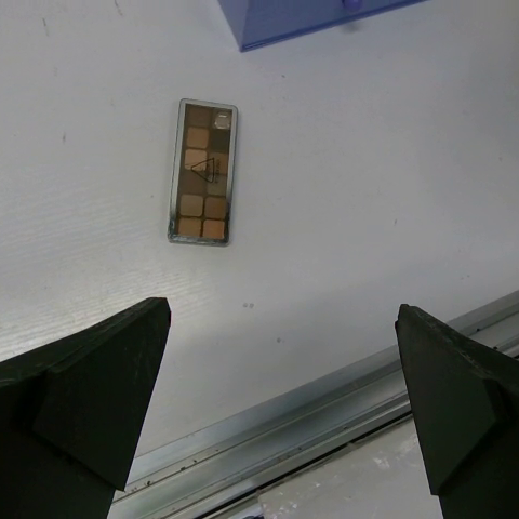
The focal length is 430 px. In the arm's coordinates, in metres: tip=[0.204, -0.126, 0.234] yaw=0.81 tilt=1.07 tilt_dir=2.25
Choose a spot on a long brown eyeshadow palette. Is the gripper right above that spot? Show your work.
Long brown eyeshadow palette: pixel (207, 129)
Where the gripper would land: (230, 326)
Offset right in the image ≈ -0.028 m
Offset up in the image ≈ 0.175 m
Image right, in the arm's axes = (cos(yaw), sin(yaw)) = (cos(0.81), sin(0.81)) = (0.689, 0.724)
Image up, in the arm's axes = (-sin(yaw), cos(yaw)) = (-0.724, 0.689)
Move = offset right * image right + offset up * image up = -0.028 * (0.689, 0.724) + 0.175 * (-0.724, 0.689) = (-0.146, 0.100) m
Goal = tip + move = (0.204, -0.126) + (-0.146, 0.100) = (0.058, -0.026) m
Length of the move = sqrt((-0.146)^2 + 0.100^2) = 0.177 m
Lined up (within 0.02 m)? 0.177 >= 0.02, so no
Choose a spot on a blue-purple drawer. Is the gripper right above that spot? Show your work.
Blue-purple drawer: pixel (260, 22)
Where the gripper would land: (230, 326)
Offset right in the image ≈ 0.014 m
Offset up in the image ≈ 0.267 m
Image right, in the arm's axes = (cos(yaw), sin(yaw)) = (cos(0.81), sin(0.81)) = (0.689, 0.724)
Image up, in the arm's axes = (-sin(yaw), cos(yaw)) = (-0.724, 0.689)
Move = offset right * image right + offset up * image up = 0.014 * (0.689, 0.724) + 0.267 * (-0.724, 0.689) = (-0.184, 0.194) m
Goal = tip + move = (0.204, -0.126) + (-0.184, 0.194) = (0.020, 0.068) m
Length of the move = sqrt((-0.184)^2 + 0.194^2) = 0.267 m
Lined up (within 0.02 m)? 0.267 >= 0.02, so no
